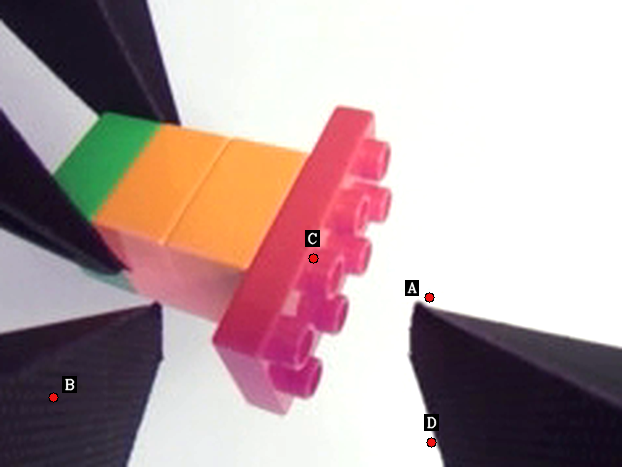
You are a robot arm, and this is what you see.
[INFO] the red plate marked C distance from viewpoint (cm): 11.3
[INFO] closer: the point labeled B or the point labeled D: point labeled B
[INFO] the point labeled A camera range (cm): 26.0
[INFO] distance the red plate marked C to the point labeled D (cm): 16.0
